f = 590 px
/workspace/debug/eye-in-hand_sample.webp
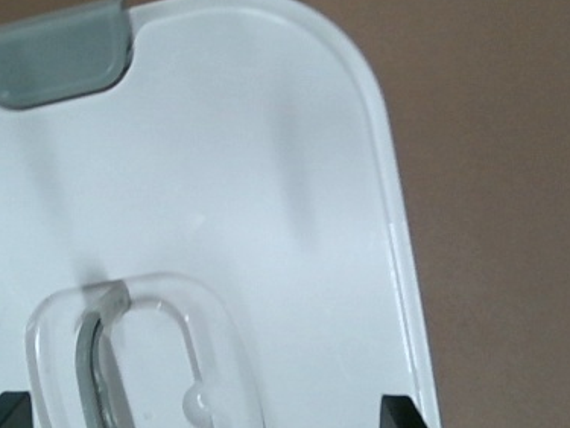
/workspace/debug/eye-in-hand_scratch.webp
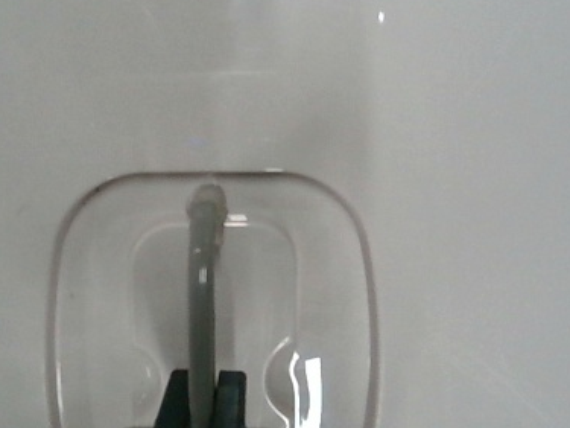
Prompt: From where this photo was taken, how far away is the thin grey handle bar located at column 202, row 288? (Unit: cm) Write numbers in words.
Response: Sixteen centimetres

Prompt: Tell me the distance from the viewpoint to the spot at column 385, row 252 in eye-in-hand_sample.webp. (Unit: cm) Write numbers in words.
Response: Twenty-three centimetres

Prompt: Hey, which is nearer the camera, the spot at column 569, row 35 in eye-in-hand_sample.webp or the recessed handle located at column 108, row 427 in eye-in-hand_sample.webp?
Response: The recessed handle located at column 108, row 427 in eye-in-hand_sample.webp

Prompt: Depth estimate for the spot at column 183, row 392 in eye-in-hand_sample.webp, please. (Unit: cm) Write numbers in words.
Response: Twenty-five centimetres

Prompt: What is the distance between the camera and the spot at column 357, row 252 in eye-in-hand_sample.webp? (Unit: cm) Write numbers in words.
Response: Twenty-three centimetres

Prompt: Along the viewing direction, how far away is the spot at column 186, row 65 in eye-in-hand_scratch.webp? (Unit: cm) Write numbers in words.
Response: Sixteen centimetres

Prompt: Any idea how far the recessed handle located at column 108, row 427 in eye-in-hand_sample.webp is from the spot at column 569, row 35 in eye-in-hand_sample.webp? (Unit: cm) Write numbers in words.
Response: Thirty-two centimetres

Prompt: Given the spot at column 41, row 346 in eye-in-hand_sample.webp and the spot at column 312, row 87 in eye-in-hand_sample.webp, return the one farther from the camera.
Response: The spot at column 41, row 346 in eye-in-hand_sample.webp

